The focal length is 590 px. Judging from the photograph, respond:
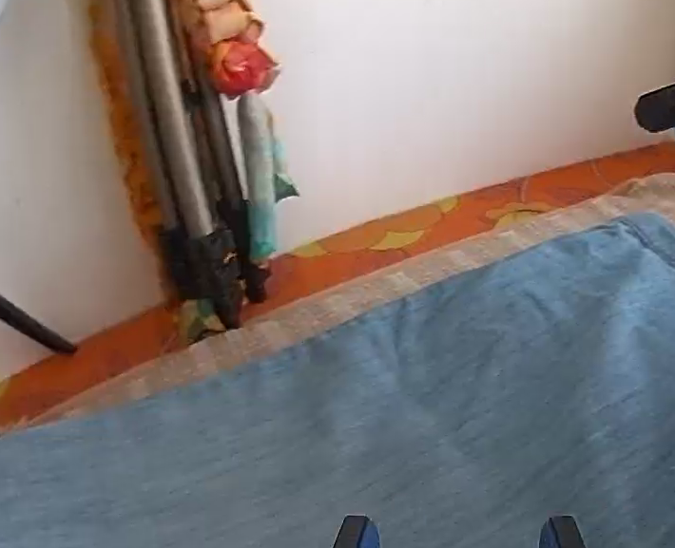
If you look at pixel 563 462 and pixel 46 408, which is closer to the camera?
pixel 563 462

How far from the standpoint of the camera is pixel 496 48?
0.488 metres

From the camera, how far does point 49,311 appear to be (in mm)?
434

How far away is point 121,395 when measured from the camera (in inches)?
14.44

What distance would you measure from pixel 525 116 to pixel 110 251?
15.30 inches

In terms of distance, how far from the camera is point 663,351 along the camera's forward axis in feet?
0.867

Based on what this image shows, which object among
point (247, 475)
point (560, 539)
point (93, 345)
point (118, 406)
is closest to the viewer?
point (560, 539)

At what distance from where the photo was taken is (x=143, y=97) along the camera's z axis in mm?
356

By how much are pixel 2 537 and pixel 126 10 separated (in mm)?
316

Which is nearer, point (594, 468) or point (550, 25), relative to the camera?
point (594, 468)

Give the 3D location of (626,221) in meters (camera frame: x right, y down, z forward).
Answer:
(0.194, -0.041, 0.362)

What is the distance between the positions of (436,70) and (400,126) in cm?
5.9

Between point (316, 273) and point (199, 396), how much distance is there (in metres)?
0.159

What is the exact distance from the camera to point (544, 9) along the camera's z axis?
1.585 feet

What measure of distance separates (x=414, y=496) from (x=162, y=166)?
0.268 metres

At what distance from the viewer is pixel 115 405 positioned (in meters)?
0.356

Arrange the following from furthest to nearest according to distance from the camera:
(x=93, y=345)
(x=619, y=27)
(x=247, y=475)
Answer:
(x=619, y=27)
(x=93, y=345)
(x=247, y=475)

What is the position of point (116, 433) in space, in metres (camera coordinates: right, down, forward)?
(-0.134, 0.087, 0.319)

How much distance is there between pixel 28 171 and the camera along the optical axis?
38.7 centimetres

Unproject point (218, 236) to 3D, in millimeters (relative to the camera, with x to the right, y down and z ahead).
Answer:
(-78, -26, 378)

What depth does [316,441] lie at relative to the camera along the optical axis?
0.952 feet

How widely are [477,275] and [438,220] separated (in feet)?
0.516
